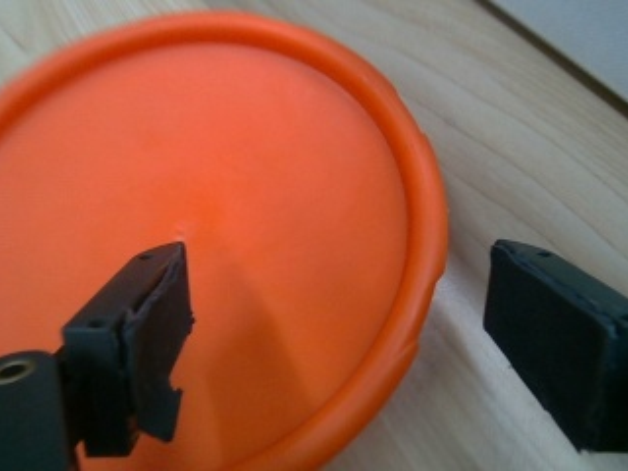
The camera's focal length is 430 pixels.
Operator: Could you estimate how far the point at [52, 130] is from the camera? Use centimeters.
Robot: 14.0 centimeters
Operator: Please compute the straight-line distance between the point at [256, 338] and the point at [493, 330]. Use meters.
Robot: 0.052 meters
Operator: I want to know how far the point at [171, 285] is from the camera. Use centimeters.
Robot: 7.9 centimeters
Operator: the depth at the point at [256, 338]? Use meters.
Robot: 0.098 meters
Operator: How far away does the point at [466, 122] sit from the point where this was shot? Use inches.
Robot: 5.7 inches
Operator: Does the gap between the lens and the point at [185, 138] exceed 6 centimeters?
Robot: yes
